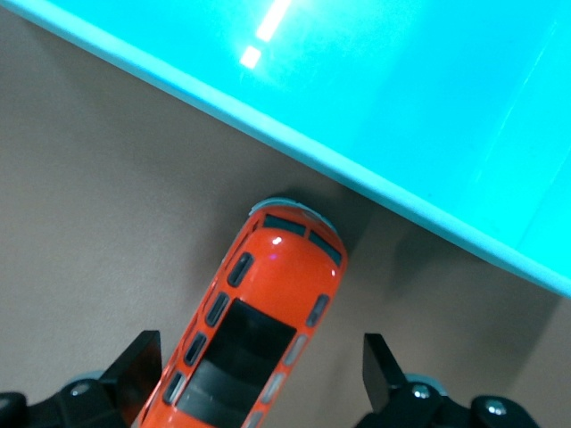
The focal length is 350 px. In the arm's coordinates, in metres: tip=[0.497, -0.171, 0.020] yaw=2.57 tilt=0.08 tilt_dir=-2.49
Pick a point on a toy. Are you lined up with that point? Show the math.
Toy: pixel (261, 378)
Going straight down, the gripper lands at: (264, 340)
Gap right in the image: about -0.001 m
Gap up in the image: about -0.003 m
Image right, in the arm's axes = (cos(yaw), sin(yaw)) = (cos(2.57), sin(2.57)) = (-0.841, 0.541)
Image up, in the arm's axes = (-sin(yaw), cos(yaw)) = (-0.541, -0.841)
Move = gap right * image right + gap up * image up = -0.001 * (-0.841, 0.541) + (-0.003) * (-0.541, -0.841) = (0.002, 0.002) m
Goal = tip + move = (0.497, -0.171) + (0.002, 0.002) = (0.499, -0.169) m
Length of the move = sqrt(0.002^2 + 0.002^2) = 0.003 m
Lined up (within 0.02 m)? 0.003 < 0.02, so yes
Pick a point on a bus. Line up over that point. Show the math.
Bus: pixel (254, 335)
Going straight down, the gripper lands at: (264, 340)
Gap right in the image: about -0.003 m
Gap up in the image: about 0.015 m
Image right, in the arm's axes = (cos(yaw), sin(yaw)) = (cos(2.57), sin(2.57)) = (-0.841, 0.541)
Image up, in the arm's axes = (-sin(yaw), cos(yaw)) = (-0.541, -0.841)
Move = gap right * image right + gap up * image up = -0.003 * (-0.841, 0.541) + 0.015 * (-0.541, -0.841) = (-0.006, -0.014) m
Goal = tip + move = (0.497, -0.171) + (-0.006, -0.014) = (0.491, -0.185) m
Length of the move = sqrt((-0.006)^2 + (-0.014)^2) = 0.015 m
Lined up before the move (within 0.02 m)? 0.015 < 0.02, so yes
